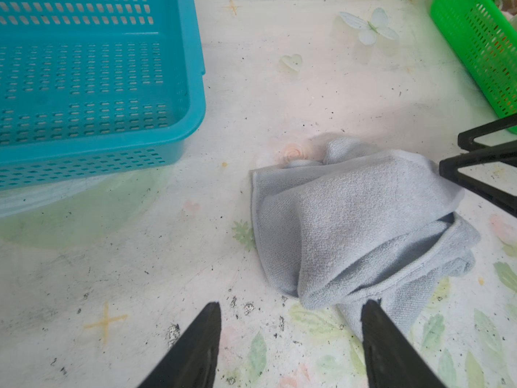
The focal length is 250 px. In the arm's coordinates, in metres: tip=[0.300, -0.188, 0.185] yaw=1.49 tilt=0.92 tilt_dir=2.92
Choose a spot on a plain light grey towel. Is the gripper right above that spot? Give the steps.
Plain light grey towel: at (360, 232)
Spot straight below the gripper: (258, 309)
Gap right in the picture: about 0.078 m
Gap up in the picture: about 0.054 m
Picture right, in the arm's axes = (cos(yaw), sin(yaw)) = (cos(1.49), sin(1.49)) = (0.081, 0.997)
Picture up, in the arm's axes = (-sin(yaw), cos(yaw)) = (-0.997, 0.081)
Move = gap right * picture right + gap up * picture up = 0.078 * (0.081, 0.997) + 0.054 * (-0.997, 0.081) = (-0.048, 0.082) m
Goal = tip + move = (0.300, -0.188) + (-0.048, 0.082) = (0.252, -0.106) m
Distance to move = sqrt((-0.048)^2 + 0.082^2) = 0.095 m
Lined up (within 0.02 m)? 0.095 >= 0.02, so no
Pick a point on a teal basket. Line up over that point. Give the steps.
Teal basket: at (79, 62)
Spot straight below the gripper: (258, 309)
Gap right in the picture: about -0.237 m
Gap up in the picture: about 0.262 m
Picture right, in the arm's axes = (cos(yaw), sin(yaw)) = (cos(1.49), sin(1.49)) = (0.081, 0.997)
Picture up, in the arm's axes = (-sin(yaw), cos(yaw)) = (-0.997, 0.081)
Move = gap right * picture right + gap up * picture up = -0.237 * (0.081, 0.997) + 0.262 * (-0.997, 0.081) = (-0.280, -0.215) m
Goal = tip + move = (0.300, -0.188) + (-0.280, -0.215) = (0.020, -0.403) m
Distance to move = sqrt((-0.280)^2 + (-0.215)^2) = 0.353 m
Lined up before moving (within 0.02 m)? 0.353 >= 0.02, so no
